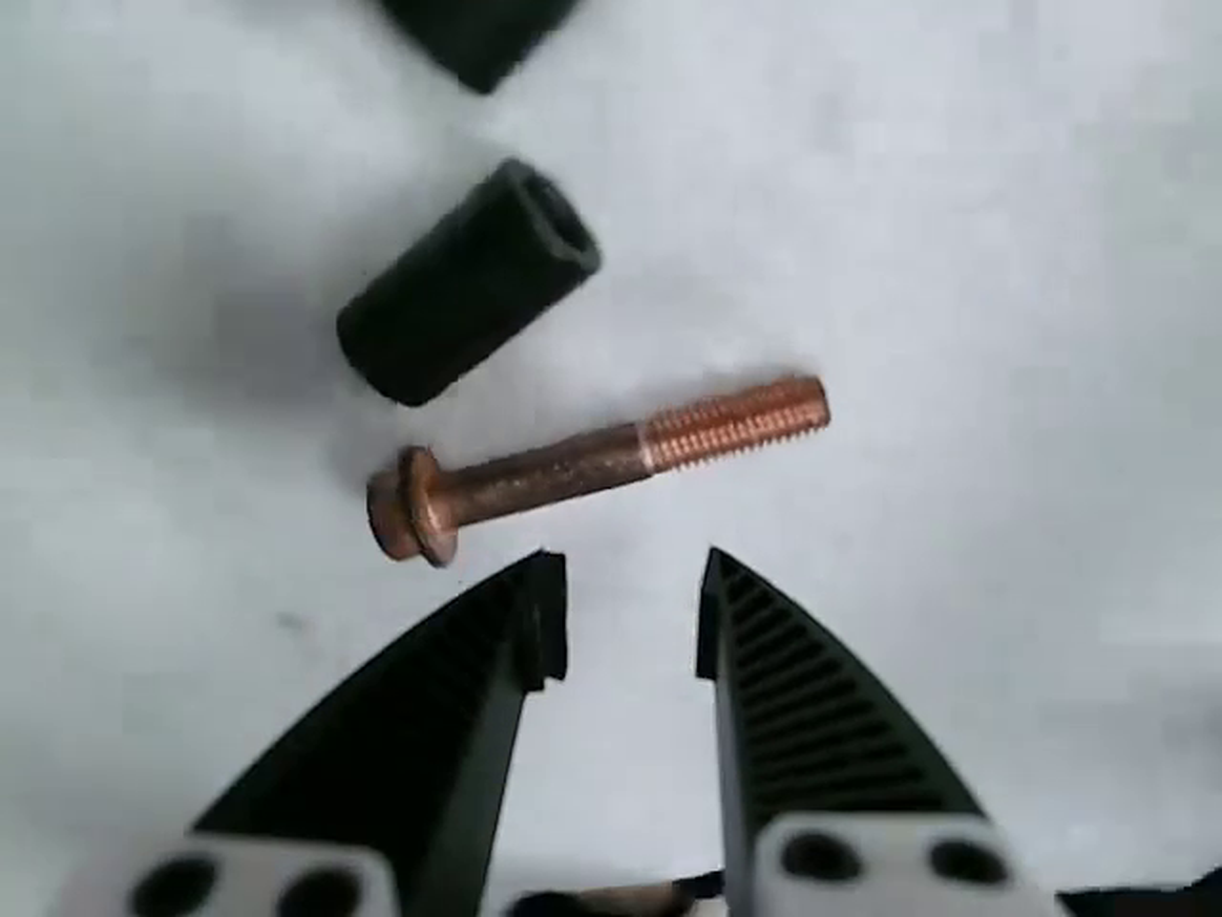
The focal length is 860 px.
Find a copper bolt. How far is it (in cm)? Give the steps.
Location: (422, 505)
Edges: (368, 517), (779, 440)
Apparent size = sqrt((779 - 368)^2 + (517 - 440)^2) = 418 px
Real size: about 7.1 cm
Depth = focal length * real size / apparent size = 860 * 7.1 / 418 = 14.6 cm
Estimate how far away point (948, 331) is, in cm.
14.2
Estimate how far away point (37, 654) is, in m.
0.179
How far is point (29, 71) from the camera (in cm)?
11.0
